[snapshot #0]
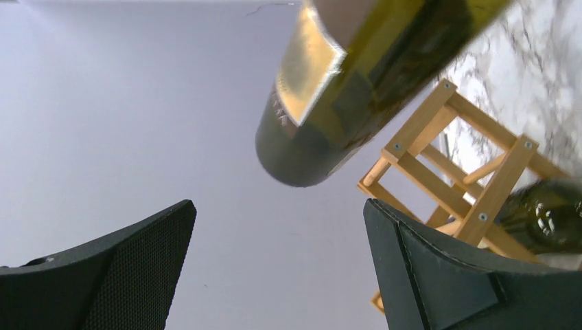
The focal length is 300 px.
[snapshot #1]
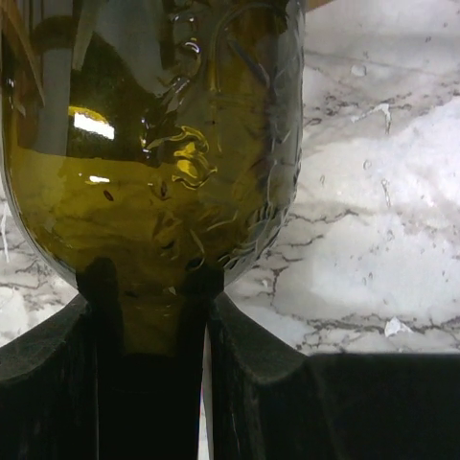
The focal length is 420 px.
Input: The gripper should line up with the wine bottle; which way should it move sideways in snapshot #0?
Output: Right
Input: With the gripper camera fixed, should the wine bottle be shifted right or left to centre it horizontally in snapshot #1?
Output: Right
